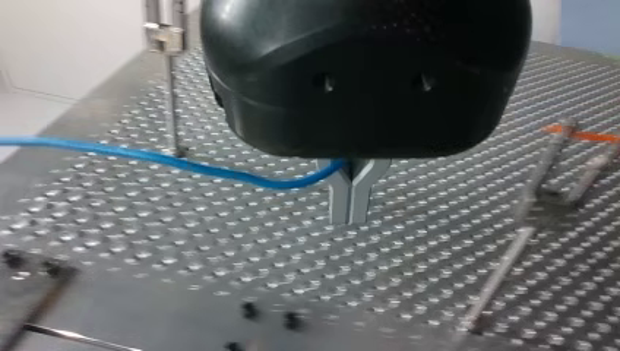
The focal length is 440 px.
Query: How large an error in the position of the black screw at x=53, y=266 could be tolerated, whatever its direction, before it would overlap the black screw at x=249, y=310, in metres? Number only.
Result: 0.13
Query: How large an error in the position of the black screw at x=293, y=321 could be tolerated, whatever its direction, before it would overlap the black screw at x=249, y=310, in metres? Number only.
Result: 0.02
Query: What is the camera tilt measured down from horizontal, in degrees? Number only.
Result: 39
